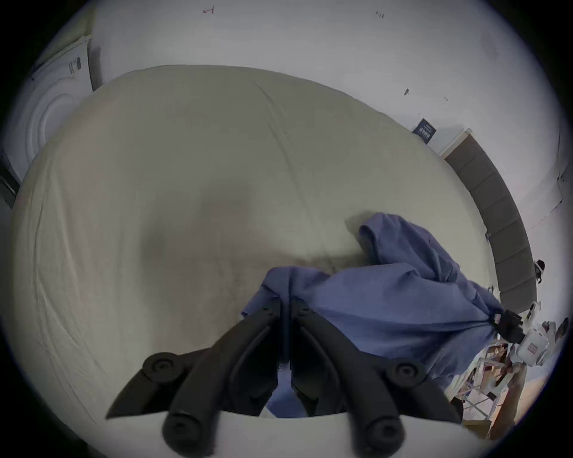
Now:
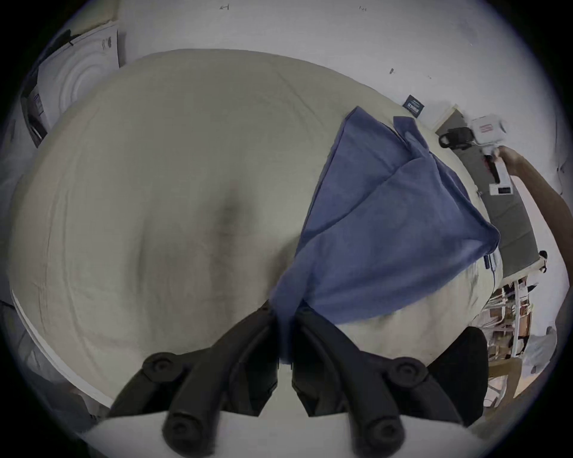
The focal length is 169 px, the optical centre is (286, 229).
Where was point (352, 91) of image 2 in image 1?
[367, 134]
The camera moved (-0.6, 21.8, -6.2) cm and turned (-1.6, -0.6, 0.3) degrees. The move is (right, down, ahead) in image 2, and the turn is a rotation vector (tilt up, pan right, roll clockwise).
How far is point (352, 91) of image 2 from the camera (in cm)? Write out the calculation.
In image 1: (367, 134)
Lens distortion: too large to triangulate
Depth: about 43.7 cm
